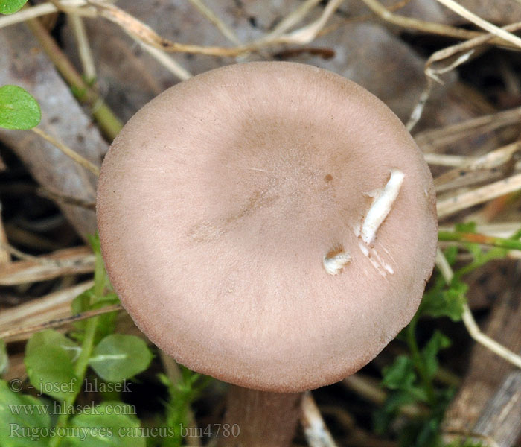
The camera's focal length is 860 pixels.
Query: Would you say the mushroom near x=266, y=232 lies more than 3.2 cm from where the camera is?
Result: yes
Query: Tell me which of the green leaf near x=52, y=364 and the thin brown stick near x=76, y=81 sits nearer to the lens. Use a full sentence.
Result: Depth-wise, of the green leaf near x=52, y=364 and the thin brown stick near x=76, y=81, the nearer is the green leaf.
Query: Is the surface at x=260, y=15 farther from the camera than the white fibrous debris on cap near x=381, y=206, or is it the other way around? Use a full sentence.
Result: Comparing the surface at x=260, y=15 with the white fibrous debris on cap near x=381, y=206, the object at greater depth is the surface at x=260, y=15.
